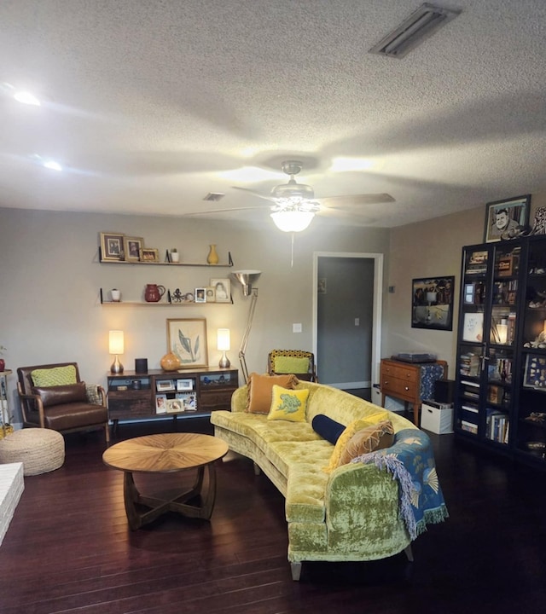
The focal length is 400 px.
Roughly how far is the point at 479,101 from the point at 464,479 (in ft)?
10.3

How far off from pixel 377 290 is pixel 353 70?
15.5ft

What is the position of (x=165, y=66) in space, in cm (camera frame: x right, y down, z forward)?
(-48, -108, 181)

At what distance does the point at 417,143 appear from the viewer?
107 inches

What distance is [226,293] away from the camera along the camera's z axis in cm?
556

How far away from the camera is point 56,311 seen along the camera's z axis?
4.92m

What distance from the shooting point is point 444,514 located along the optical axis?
2426 mm

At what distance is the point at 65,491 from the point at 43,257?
278 cm

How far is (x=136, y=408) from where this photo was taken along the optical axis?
190 inches

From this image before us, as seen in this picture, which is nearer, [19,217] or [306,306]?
[19,217]

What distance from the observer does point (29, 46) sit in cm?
167

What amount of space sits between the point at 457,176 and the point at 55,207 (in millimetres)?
4324

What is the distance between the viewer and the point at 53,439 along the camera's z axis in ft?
12.6

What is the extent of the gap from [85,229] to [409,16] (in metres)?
4.51

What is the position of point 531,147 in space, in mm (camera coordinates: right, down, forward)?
(1801, -1107, 2803)

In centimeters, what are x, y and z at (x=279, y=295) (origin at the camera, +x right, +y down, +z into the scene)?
(9, -17, 586)

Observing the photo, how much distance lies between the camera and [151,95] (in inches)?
81.0

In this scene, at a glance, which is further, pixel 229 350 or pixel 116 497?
pixel 229 350

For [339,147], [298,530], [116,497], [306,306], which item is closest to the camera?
[298,530]

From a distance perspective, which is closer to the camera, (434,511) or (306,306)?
(434,511)

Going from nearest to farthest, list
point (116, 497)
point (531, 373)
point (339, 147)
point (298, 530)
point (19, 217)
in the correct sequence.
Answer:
1. point (298, 530)
2. point (339, 147)
3. point (116, 497)
4. point (531, 373)
5. point (19, 217)

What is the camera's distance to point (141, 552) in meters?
2.60

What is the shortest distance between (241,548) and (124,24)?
9.50 feet
